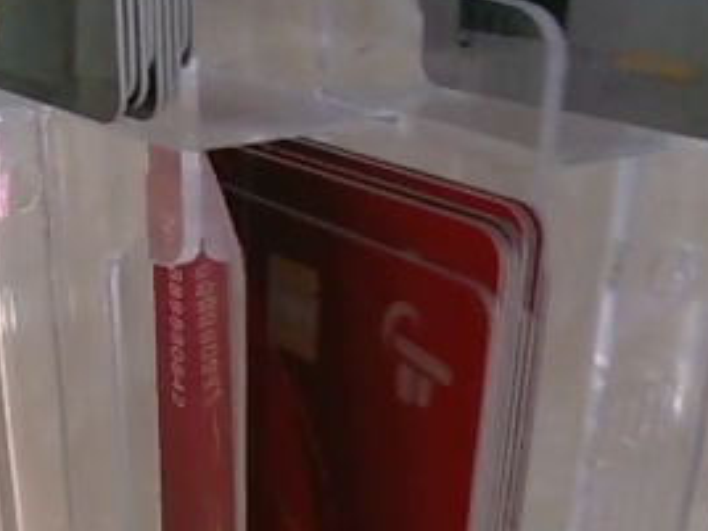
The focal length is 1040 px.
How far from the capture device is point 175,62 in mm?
93

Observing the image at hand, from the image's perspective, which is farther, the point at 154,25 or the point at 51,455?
the point at 51,455

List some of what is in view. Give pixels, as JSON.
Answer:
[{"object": "reddish-orange plastic card", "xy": [194, 460]}]

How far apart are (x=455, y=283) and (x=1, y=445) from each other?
9.1 centimetres

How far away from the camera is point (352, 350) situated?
0.11m

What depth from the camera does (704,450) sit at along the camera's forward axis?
0.903ft

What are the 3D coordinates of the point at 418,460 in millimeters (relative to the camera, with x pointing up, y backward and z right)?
(-20, -105, 6)

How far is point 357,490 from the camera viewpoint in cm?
11.2

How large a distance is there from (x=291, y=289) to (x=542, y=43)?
3.5 cm

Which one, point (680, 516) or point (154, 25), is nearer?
point (154, 25)

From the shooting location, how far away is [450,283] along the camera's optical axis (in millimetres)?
97

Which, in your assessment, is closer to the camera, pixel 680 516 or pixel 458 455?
pixel 458 455

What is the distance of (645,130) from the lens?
10.2 centimetres

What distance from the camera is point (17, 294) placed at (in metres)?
0.15

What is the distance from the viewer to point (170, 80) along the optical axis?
0.09 m

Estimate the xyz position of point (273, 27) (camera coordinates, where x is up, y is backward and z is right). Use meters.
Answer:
(0.036, -0.158, -0.012)

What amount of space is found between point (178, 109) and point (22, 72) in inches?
0.85
